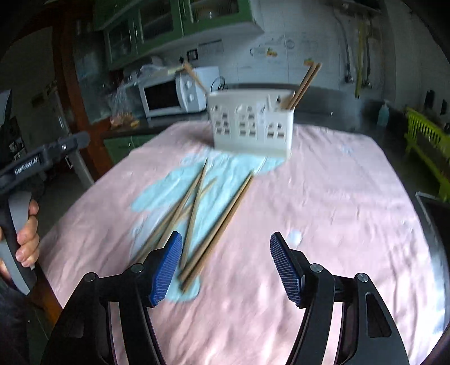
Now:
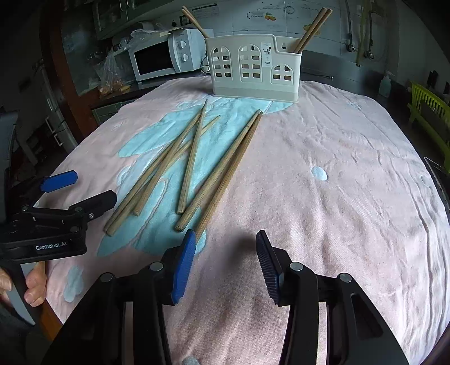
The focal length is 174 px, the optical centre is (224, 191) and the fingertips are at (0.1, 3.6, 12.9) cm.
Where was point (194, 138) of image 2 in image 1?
[194, 201]
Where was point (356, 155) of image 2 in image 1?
[334, 214]
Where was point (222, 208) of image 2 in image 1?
[212, 266]
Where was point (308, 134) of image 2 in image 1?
[292, 196]
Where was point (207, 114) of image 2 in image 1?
[207, 174]
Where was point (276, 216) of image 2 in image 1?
[251, 275]
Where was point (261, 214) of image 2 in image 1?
[240, 273]
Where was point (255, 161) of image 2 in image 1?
[242, 226]
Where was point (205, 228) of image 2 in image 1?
[199, 281]
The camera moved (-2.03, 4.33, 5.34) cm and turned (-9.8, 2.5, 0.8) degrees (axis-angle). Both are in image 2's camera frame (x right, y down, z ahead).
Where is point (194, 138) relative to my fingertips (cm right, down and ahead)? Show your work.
Same point in image 1: (194, 201)
Lens distortion: too large to triangulate
Estimated depth ≈ 22.9 cm
Right of the camera ≈ -4.1 cm
Down from the camera ≈ -7.3 cm
From the fingertips = (right, down, depth) - fingertips = (-4.1, -7.3, 22.9) - (0.1, 3.6, 12.9) = (-4.2, -10.9, 10.0) cm
Would the fingertips close on that exact spot? no
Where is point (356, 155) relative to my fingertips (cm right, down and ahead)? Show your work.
Same point in image 1: (334, 214)
Lens distortion: too large to triangulate
Estimated depth ≈ 18.2 cm
Right of the camera ≈ 18.0 cm
Down from the camera ≈ -4.9 cm
From the fingertips = (right, down, depth) - fingertips = (18.0, -4.9, 18.2) - (0.1, 3.6, 12.9) = (17.9, -8.5, 5.3) cm
Would the fingertips close on that exact spot? no
